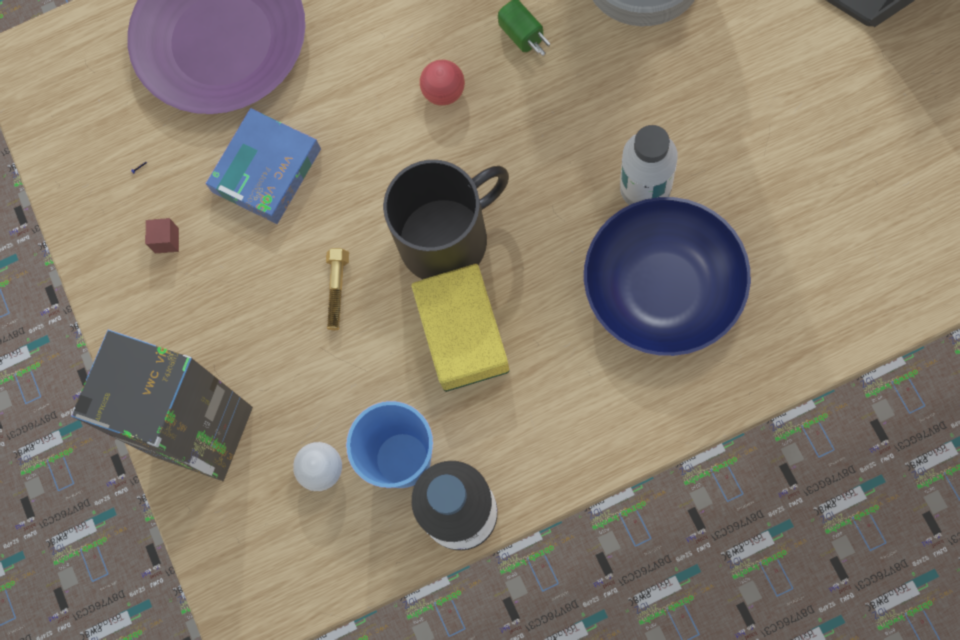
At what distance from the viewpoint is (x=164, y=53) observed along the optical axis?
1.276 metres

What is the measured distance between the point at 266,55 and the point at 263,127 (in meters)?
0.088

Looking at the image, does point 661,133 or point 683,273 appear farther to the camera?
point 683,273

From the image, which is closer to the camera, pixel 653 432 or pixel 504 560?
pixel 653 432

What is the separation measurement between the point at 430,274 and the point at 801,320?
1.106 ft

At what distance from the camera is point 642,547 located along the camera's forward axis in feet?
6.491

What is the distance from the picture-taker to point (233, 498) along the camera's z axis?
116.3 cm

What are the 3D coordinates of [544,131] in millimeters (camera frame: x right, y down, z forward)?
(61, -179, 1233)

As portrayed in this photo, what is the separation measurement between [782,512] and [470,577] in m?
0.486

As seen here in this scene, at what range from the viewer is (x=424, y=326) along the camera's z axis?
1152mm

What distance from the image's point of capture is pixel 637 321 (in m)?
1.173

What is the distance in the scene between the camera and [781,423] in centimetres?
201.2

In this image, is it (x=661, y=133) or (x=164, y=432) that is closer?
(x=164, y=432)

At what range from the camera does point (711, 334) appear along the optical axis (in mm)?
1147

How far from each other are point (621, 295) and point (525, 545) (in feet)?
2.929

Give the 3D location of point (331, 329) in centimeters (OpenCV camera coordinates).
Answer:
(-13.6, 0.9, 118.9)

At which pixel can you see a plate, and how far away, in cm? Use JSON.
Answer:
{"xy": [214, 50], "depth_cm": 127.6}

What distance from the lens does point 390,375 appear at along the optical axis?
1.182 metres

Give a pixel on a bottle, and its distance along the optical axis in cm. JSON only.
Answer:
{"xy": [648, 165], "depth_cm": 111.9}
